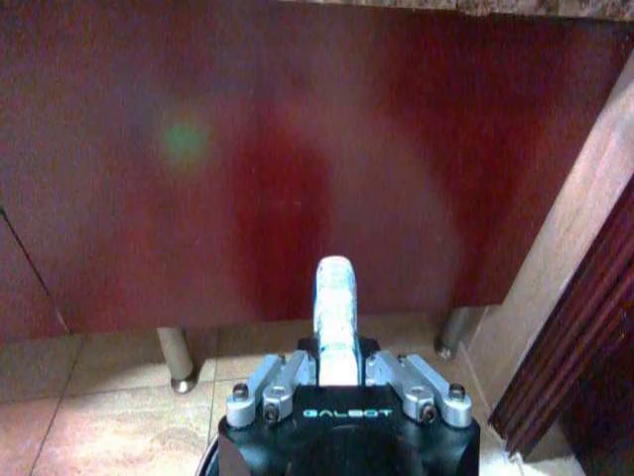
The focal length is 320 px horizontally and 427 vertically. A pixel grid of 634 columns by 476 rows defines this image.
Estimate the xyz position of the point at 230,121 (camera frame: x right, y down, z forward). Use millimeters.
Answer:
(-103, -104, 387)

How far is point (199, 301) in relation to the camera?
52.0cm

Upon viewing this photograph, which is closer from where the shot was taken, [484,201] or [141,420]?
[484,201]

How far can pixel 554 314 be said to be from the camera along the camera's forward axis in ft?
1.757

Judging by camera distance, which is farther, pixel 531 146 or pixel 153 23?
pixel 531 146

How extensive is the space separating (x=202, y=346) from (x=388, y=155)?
554mm

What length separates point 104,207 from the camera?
1.370ft

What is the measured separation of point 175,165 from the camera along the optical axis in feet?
1.325

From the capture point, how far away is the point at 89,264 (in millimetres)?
457

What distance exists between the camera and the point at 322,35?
0.355m

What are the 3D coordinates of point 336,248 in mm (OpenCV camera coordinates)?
(31, 13, 505)

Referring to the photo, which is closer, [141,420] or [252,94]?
[252,94]

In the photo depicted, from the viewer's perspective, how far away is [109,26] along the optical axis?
1.068 ft

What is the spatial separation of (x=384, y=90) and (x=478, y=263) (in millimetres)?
315

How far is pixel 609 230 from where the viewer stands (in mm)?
446

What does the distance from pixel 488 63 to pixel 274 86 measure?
26.3 centimetres

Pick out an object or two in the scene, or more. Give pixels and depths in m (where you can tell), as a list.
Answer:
- dark red panel (249, 178): 0.427 m
- white tube (335, 318)

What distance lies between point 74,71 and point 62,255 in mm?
205
